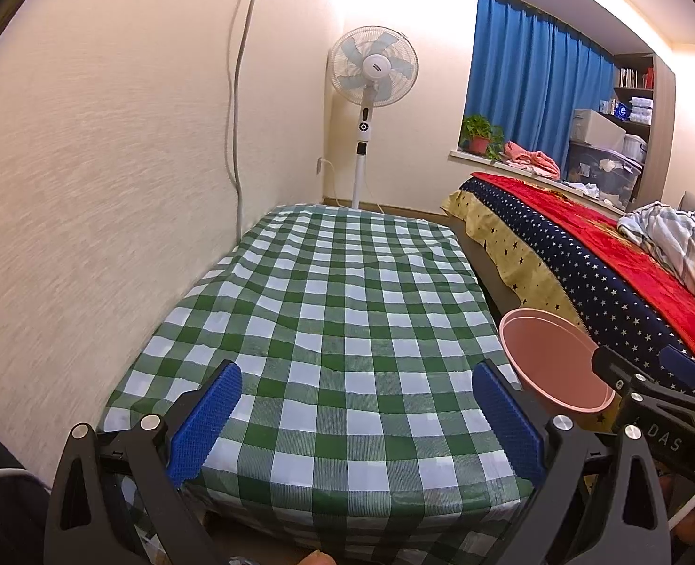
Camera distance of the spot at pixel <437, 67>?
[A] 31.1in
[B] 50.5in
[B] 50.5in
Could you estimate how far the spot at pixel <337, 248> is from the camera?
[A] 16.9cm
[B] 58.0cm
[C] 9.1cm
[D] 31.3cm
[B] 58.0cm
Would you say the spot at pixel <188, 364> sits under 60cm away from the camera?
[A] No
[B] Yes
[B] Yes
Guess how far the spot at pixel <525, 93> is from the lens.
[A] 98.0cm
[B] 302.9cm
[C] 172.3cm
[C] 172.3cm
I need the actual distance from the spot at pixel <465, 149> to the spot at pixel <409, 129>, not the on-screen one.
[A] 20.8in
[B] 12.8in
[A] 20.8in
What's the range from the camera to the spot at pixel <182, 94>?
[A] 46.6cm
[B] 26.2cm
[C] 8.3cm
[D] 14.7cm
[B] 26.2cm
